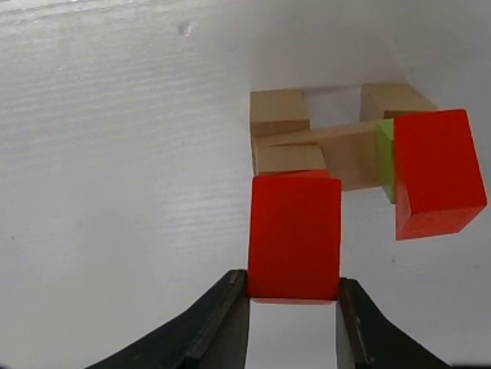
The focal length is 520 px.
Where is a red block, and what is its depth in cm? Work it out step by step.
Pixel: (440, 193)
Edges: (429, 112), (443, 233)
Size in pixels = sqrt((443 - 429)^2 + (233 - 112)^2) = 122 px
Physical size ≈ 4.2 cm
Distance from the camera = focal length * physical size / size in pixels = 520 * 4.2 / 122 = 17.9 cm
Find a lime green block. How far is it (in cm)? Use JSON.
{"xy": [385, 127], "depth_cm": 18.2}
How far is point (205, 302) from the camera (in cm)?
11.6
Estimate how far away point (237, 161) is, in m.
0.265
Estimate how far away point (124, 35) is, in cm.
23.2
